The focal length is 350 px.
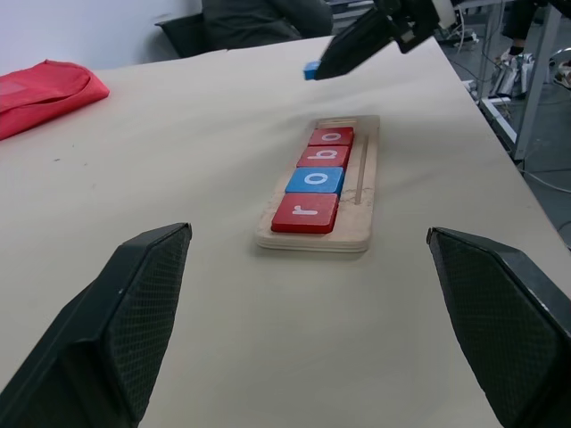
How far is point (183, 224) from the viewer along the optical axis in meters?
0.098

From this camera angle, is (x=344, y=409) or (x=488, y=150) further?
(x=488, y=150)

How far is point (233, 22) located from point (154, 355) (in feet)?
3.891

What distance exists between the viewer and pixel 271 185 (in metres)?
0.225

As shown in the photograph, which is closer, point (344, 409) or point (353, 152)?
point (344, 409)

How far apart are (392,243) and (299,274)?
4.5 cm

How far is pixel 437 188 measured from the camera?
0.192 metres

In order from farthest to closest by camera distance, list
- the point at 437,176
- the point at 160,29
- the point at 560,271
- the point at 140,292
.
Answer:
the point at 160,29 → the point at 437,176 → the point at 560,271 → the point at 140,292

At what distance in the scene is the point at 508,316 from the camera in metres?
0.067

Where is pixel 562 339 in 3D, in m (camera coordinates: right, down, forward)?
(0.045, 0.020, 0.056)

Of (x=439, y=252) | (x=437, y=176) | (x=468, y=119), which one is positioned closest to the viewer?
(x=439, y=252)

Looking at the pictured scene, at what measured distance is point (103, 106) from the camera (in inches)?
18.91

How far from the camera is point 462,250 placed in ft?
0.274

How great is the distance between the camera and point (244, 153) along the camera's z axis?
0.268 m

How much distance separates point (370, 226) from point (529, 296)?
10.2 cm

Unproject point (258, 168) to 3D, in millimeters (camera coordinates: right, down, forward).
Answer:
(-18, -33, 246)

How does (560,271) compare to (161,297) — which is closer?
(161,297)

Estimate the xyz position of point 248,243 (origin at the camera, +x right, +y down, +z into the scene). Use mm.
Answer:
(-19, 15, 180)

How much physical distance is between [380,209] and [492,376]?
0.391 feet

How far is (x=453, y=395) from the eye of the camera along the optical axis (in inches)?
3.64

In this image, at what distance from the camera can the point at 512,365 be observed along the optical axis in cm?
6.6
